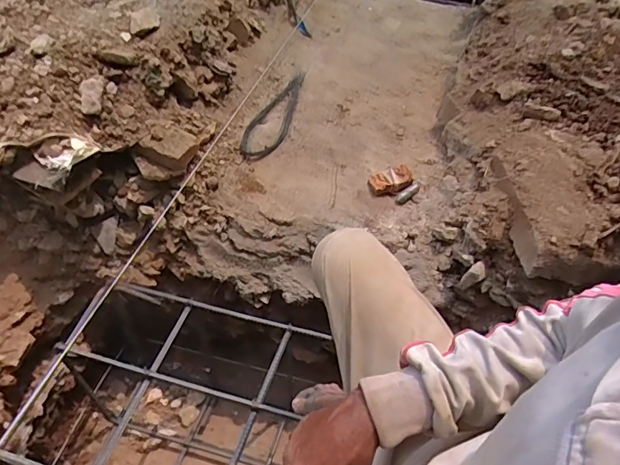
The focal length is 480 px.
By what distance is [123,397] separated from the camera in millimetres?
1483

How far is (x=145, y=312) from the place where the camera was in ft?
4.36

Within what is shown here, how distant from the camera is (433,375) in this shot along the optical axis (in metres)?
0.43

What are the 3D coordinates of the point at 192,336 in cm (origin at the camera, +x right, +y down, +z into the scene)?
(-33.8, 30.2, 139.1)

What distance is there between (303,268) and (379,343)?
58.1cm

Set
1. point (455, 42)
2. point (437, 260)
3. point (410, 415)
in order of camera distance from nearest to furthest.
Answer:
point (410, 415), point (437, 260), point (455, 42)

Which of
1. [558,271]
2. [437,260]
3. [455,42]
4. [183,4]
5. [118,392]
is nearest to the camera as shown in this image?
[558,271]

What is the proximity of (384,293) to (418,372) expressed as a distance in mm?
170

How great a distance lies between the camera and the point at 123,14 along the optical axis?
47.48 inches

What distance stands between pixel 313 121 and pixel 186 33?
15.63 inches

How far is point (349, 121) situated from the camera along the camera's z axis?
1393 millimetres

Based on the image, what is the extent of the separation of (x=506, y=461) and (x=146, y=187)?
1.03 metres

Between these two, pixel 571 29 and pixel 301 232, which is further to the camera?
pixel 571 29

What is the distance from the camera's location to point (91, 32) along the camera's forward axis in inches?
44.95

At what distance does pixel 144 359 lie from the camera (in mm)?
1421

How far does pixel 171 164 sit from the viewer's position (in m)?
1.12

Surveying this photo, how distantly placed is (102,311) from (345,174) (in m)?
0.76

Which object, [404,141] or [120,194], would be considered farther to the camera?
[404,141]

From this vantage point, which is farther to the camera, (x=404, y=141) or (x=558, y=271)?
(x=404, y=141)

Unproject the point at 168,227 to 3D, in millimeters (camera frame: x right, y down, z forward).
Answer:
(-349, -13, 1195)

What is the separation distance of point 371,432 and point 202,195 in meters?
0.87

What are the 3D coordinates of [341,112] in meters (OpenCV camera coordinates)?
(0.096, -0.356, 1.406)

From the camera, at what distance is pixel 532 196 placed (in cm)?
97.1
